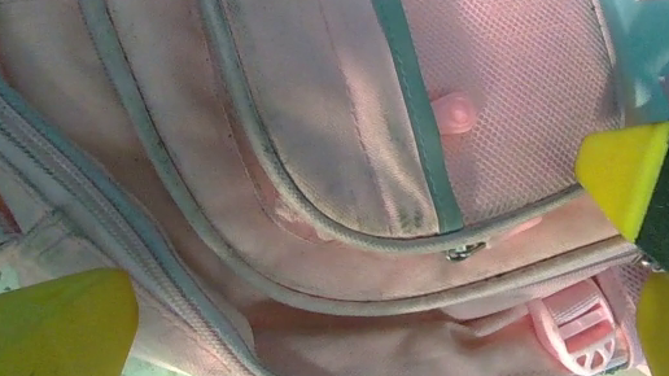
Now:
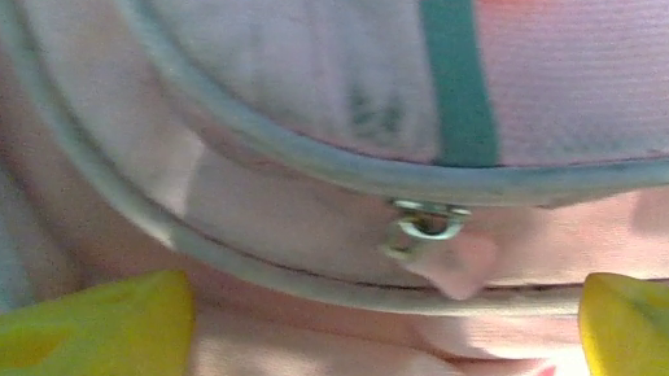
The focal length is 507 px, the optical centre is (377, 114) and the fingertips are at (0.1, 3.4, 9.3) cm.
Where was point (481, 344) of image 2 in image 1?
[477, 310]
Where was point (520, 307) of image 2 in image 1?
[491, 289]
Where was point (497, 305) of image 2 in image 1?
[479, 290]
